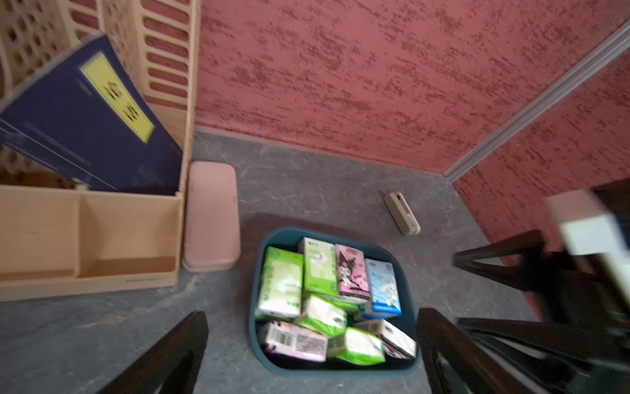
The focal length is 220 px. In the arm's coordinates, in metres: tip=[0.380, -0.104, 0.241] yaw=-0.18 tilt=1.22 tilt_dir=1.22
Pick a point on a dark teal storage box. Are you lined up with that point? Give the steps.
Dark teal storage box: pixel (285, 238)
Where the gripper would land, going straight down: (228, 370)
Offset right in the picture ≈ 0.040 m
Offset up in the picture ≈ 0.142 m
Picture right, in the arm's axes = (cos(yaw), sin(yaw)) = (cos(-0.18), sin(-0.18)) = (0.984, -0.179)
Picture up, in the arm's axes = (-sin(yaw), cos(yaw)) = (0.179, 0.984)
Move = offset right × picture right + offset up × picture up = 0.040 × (0.984, -0.179) + 0.142 × (0.179, 0.984) = (0.065, 0.133) m
New position = tip + move = (0.380, -0.104) + (0.065, 0.133) = (0.445, 0.029) m
Distance to move = √(0.065² + 0.133²) = 0.148 m
Lined up (within 0.02 m)? 0.148 ≥ 0.02, so no
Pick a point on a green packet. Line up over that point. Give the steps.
Green packet: pixel (357, 348)
Where the gripper would land, going straight down: (228, 370)
Offset right in the picture ≈ 0.129 m
Offset up in the picture ≈ 0.017 m
Picture right, in the arm's axes = (cos(yaw), sin(yaw)) = (cos(-0.18), sin(-0.18)) = (0.984, -0.179)
Picture up, in the arm's axes = (-sin(yaw), cos(yaw)) = (0.179, 0.984)
Move = offset right × picture right + offset up × picture up = 0.129 × (0.984, -0.179) + 0.017 × (0.179, 0.984) = (0.130, -0.006) m
New position = tip + move = (0.380, -0.104) + (0.130, -0.006) = (0.510, -0.110) m
Distance to move = √(0.130² + (-0.006)²) = 0.130 m
Lined up before moving (within 0.02 m)? 0.130 ≥ 0.02, so no
